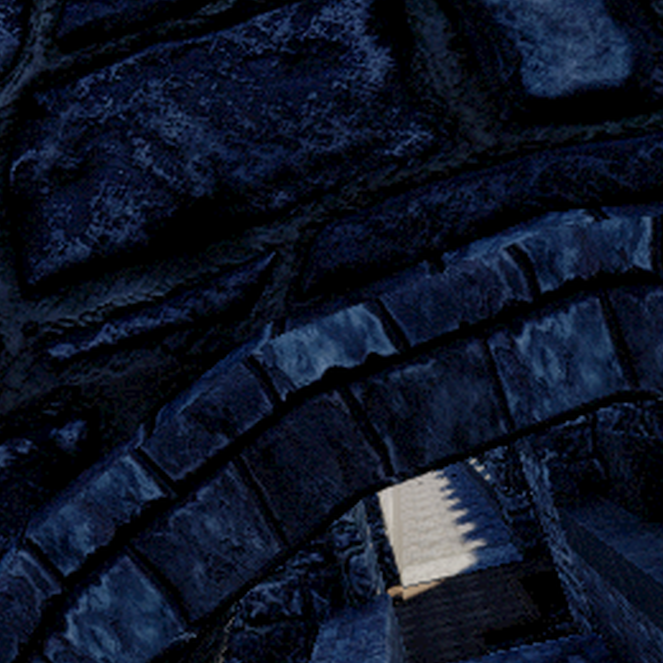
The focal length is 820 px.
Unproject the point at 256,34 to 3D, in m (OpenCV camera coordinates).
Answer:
(-0.15, -0.61, 1.59)

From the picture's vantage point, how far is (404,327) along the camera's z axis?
1.44 m

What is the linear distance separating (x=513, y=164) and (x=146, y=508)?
2.93 ft

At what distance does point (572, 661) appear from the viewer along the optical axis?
1229 centimetres

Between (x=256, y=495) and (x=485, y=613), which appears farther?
(x=485, y=613)

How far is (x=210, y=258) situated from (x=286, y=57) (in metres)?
0.44

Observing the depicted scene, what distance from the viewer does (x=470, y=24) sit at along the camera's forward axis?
5.12 ft

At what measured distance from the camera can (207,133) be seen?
158cm

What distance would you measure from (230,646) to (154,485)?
12.7 meters

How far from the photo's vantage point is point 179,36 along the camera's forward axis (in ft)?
5.25

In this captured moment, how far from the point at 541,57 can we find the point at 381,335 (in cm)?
62

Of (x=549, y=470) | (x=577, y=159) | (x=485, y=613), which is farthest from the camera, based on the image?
(x=485, y=613)

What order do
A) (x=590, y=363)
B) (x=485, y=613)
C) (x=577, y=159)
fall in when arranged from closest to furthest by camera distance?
(x=590, y=363) < (x=577, y=159) < (x=485, y=613)

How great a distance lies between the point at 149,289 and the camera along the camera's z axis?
157 centimetres

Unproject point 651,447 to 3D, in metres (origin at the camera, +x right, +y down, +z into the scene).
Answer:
(3.61, 1.19, 10.56)

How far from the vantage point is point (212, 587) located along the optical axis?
144 centimetres

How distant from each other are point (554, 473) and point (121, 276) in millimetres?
12102

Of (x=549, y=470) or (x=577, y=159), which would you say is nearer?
(x=577, y=159)

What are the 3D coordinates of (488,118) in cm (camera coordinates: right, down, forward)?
(29, -41, 155)

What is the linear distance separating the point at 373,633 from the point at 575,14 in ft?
35.1

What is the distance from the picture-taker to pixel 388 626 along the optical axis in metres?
11.7

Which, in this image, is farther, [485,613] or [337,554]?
[485,613]

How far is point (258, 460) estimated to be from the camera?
145 cm
